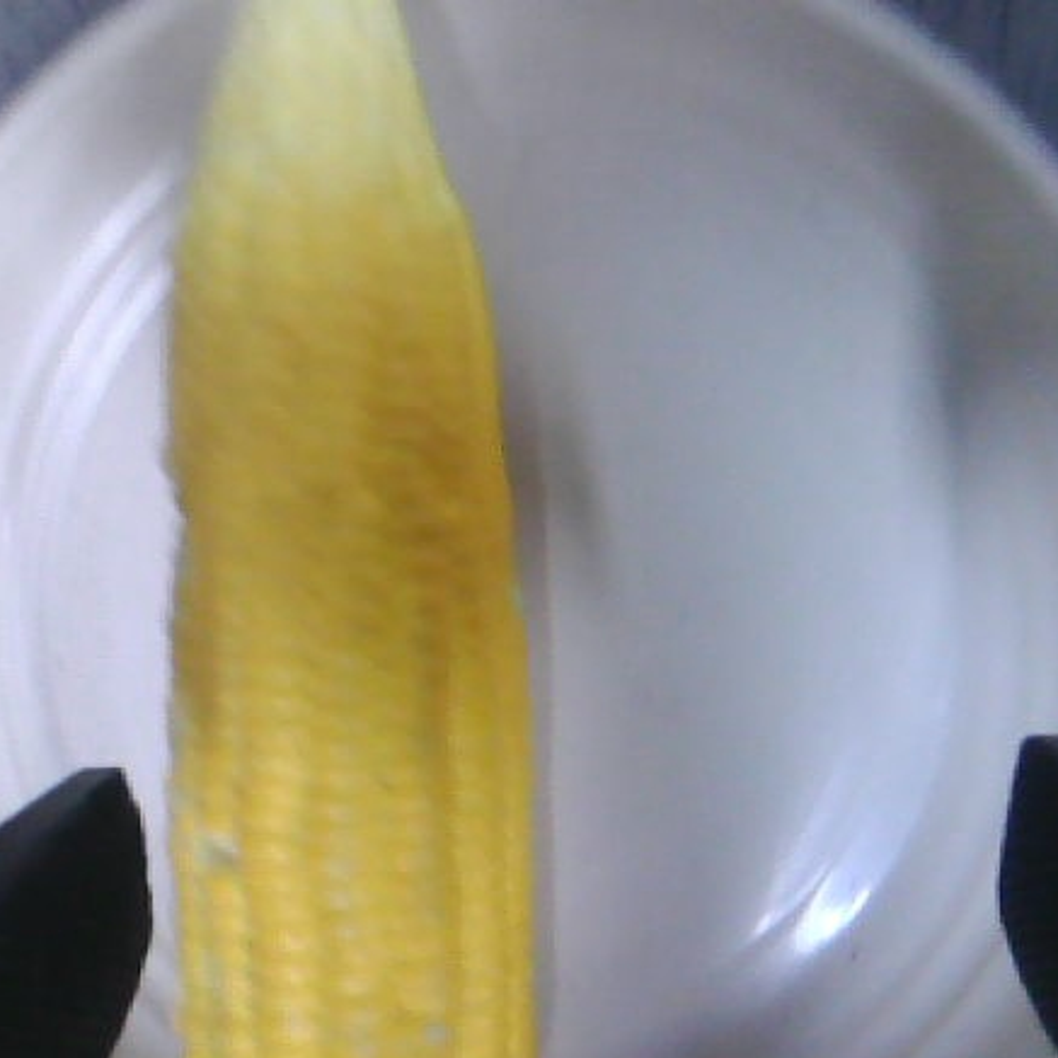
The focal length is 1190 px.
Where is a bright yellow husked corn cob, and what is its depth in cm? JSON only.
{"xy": [349, 635], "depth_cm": 15.0}
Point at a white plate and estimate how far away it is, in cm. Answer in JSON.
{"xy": [872, 497], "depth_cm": 17.3}
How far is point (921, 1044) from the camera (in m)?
0.175
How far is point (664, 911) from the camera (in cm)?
18.8
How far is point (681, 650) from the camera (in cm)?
18.4
